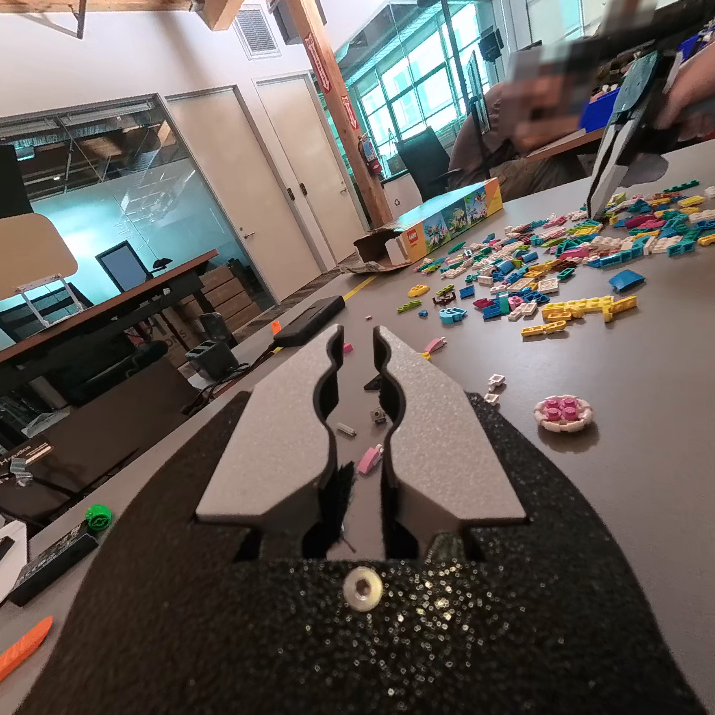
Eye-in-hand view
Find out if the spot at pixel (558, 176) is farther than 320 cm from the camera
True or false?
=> false
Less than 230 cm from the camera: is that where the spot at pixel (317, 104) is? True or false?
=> false
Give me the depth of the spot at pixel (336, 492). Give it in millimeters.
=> 210 mm
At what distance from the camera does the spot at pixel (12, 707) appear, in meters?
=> 0.175 m
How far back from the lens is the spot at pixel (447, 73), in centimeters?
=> 497.4 cm
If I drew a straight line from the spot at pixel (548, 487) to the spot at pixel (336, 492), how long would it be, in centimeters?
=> 16.3 cm
